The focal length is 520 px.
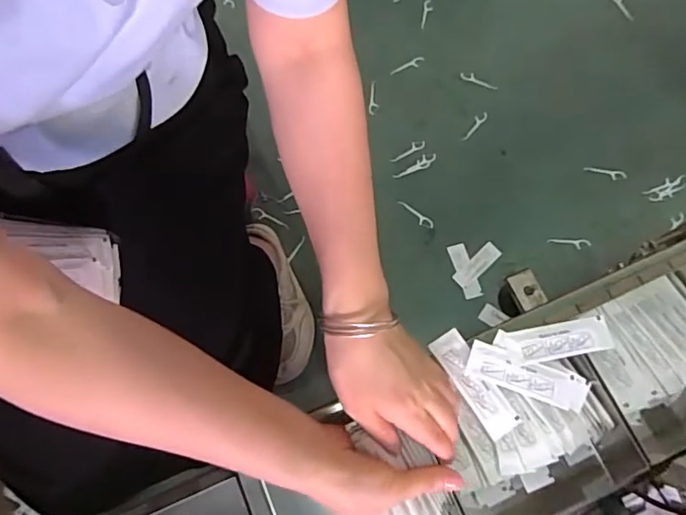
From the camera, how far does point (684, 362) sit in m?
0.476

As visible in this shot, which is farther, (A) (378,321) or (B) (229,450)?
(A) (378,321)

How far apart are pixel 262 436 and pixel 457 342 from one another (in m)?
0.192

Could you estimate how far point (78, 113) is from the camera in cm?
40.4

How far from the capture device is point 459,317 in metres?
0.851

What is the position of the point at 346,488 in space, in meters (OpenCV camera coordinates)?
(0.002, 0.160, 0.360)

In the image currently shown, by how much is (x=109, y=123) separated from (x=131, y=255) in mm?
114

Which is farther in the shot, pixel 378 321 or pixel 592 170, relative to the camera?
pixel 592 170

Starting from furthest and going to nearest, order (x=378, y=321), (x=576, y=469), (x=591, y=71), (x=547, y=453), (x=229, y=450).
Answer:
(x=591, y=71) → (x=576, y=469) → (x=547, y=453) → (x=378, y=321) → (x=229, y=450)

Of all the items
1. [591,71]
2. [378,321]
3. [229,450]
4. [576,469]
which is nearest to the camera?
[229,450]

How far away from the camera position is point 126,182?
0.453 meters

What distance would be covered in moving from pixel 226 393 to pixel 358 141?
201 mm

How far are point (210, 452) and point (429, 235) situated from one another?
640 millimetres

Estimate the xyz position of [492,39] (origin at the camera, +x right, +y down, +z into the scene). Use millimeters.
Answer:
(299, -437, 1044)

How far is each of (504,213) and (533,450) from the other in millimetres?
545

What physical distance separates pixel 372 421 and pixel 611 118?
2.741ft

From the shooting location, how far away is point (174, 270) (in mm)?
462

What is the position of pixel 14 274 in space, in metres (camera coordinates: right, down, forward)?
(-0.172, 0.009, 0.273)

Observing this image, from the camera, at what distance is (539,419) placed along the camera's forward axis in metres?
0.432

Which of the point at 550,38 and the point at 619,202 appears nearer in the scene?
the point at 619,202

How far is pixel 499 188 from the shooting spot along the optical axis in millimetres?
917

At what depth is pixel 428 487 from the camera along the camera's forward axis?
398 millimetres

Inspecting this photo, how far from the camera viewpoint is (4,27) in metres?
0.234
